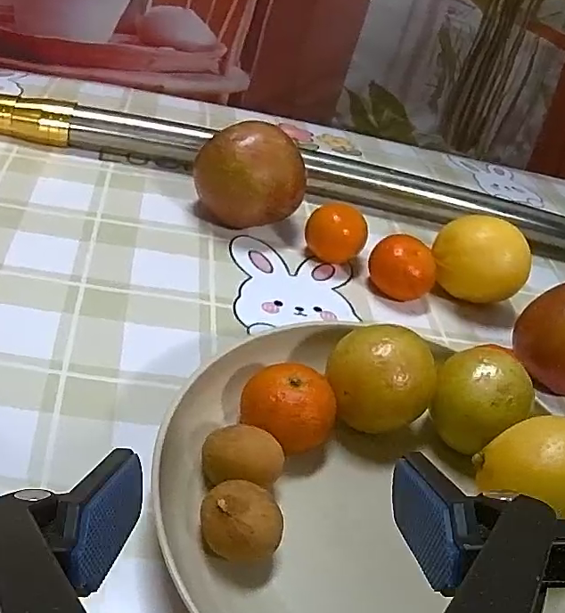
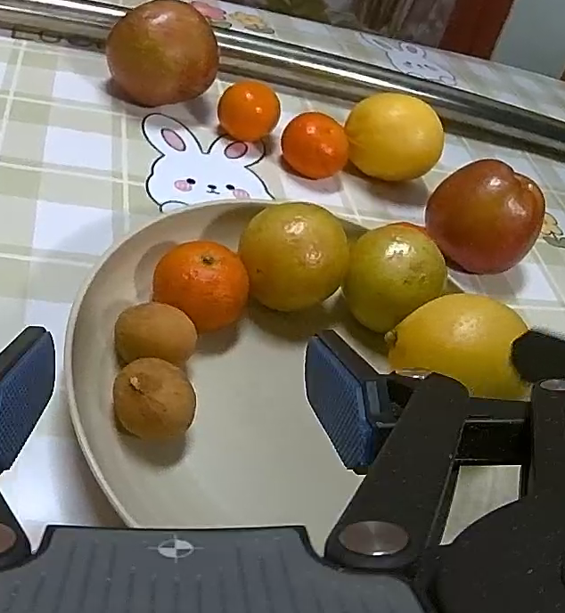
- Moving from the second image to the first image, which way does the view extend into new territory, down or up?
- Up
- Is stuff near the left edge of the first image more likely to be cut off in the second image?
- Yes
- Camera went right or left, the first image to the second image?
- Right
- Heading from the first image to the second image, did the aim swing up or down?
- Down
